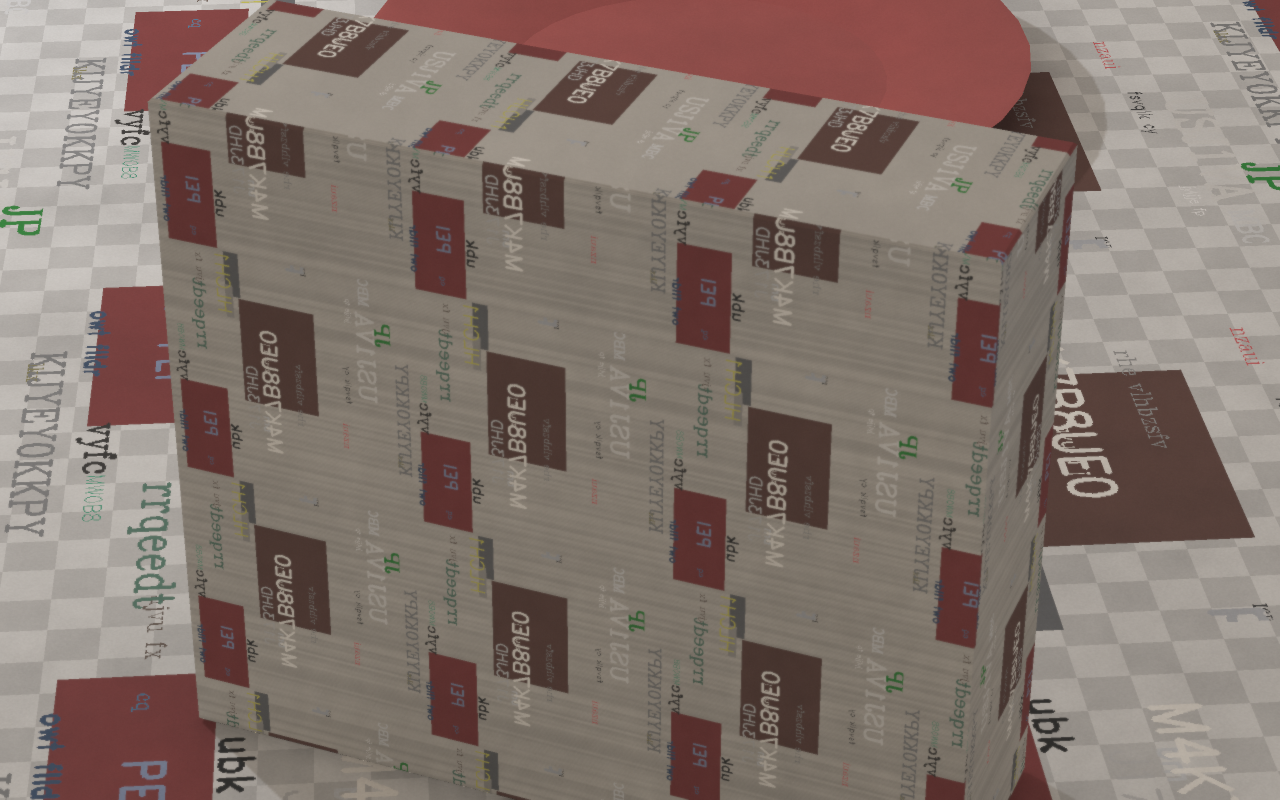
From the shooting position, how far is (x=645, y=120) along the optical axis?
736mm

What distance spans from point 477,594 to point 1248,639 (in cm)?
22.5

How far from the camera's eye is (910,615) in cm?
73.5

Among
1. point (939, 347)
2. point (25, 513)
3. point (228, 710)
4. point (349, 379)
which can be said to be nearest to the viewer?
point (939, 347)

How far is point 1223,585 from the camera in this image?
0.894m

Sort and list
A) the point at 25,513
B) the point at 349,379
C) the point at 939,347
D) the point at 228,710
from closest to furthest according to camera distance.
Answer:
the point at 939,347
the point at 349,379
the point at 228,710
the point at 25,513

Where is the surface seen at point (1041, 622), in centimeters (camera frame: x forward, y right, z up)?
(87.8, 11.0, -6.1)

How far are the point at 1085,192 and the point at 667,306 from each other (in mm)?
405

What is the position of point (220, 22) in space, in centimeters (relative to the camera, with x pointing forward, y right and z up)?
(120.6, -15.8, 14.2)

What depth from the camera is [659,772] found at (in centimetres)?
78.7

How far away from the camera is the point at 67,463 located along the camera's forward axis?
944mm

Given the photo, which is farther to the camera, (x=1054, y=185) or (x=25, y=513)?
(x=25, y=513)

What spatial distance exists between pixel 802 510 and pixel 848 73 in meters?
0.455

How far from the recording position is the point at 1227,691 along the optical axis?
0.852 m

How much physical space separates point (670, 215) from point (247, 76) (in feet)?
0.381

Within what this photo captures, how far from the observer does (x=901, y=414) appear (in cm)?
70.9

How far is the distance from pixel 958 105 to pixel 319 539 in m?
0.404

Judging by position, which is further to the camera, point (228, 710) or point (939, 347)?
point (228, 710)

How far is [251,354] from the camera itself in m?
0.771

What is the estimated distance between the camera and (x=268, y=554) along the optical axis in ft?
2.627

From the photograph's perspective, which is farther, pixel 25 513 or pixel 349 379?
pixel 25 513

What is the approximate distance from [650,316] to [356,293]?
7.5 centimetres

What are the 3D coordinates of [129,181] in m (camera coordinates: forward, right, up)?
(1.096, -0.175, 0.075)
